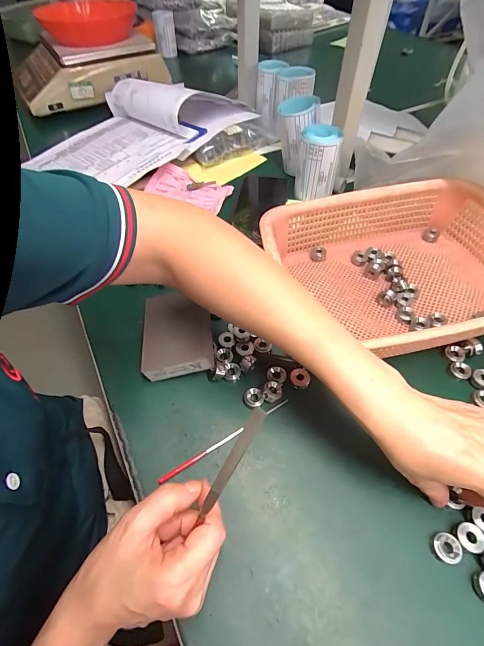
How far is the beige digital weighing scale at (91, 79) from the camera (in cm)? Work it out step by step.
Edges: (15, 86), (161, 55)
Real size ≈ 34.0 cm
Size in the image = √((161 − 15)² + (86 − 55)²) = 149 px
Focal length ≈ 330 px
Depth = focal length × real size / size in the image = 330 × 34.0 / 149 = 75.3 cm
